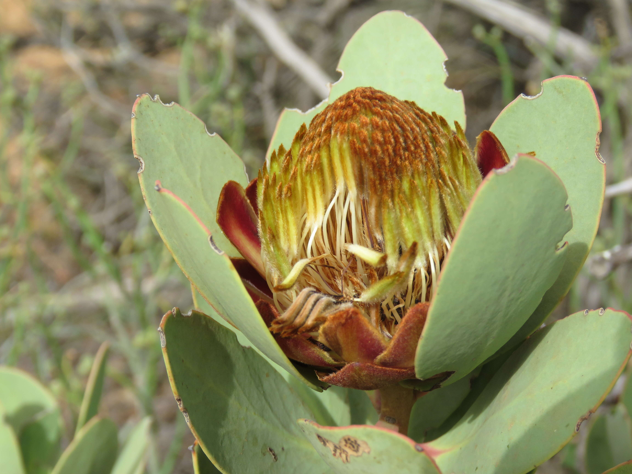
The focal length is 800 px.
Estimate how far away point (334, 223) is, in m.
0.175
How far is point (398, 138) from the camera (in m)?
0.163
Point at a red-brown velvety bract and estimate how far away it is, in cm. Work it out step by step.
Pixel: (240, 223)
Opposite edges: (225, 184), (260, 274)
Size in the image = √((260 − 225)² + (274 − 184)²) = 97 px
Physical size ≈ 2.1 cm
Depth = focal length × physical size ÷ size in the image = 800 × 2.1 ÷ 97 = 17.3 cm
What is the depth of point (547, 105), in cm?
16.8
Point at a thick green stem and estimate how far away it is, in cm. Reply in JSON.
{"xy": [395, 407], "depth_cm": 17.0}
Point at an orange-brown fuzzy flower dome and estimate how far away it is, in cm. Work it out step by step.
Pixel: (361, 210)
Opposite edges: (284, 334), (426, 112)
Size in the image = √((426 − 284)² + (334 − 112)²) = 264 px
Physical size ≈ 5.4 cm
Depth = focal length × physical size ÷ size in the image = 800 × 5.4 ÷ 264 = 16.4 cm
